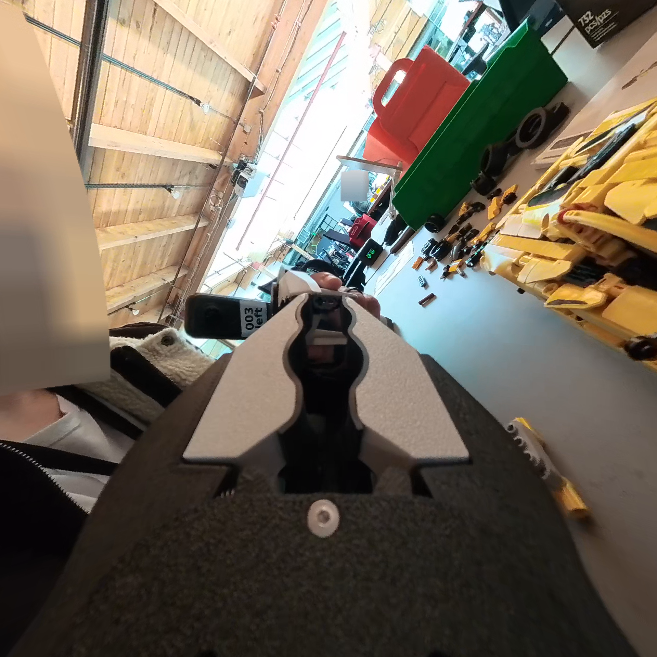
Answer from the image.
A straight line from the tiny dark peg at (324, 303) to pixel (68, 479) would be 27.7 centimetres long.
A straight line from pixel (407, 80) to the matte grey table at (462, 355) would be 104.5 centimetres long.
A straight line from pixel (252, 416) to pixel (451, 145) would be 55.5 centimetres long.
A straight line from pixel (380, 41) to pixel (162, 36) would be 400.5 centimetres long.
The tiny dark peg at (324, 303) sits 15.5 centimetres from the camera.
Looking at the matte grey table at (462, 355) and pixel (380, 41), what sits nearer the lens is the matte grey table at (462, 355).
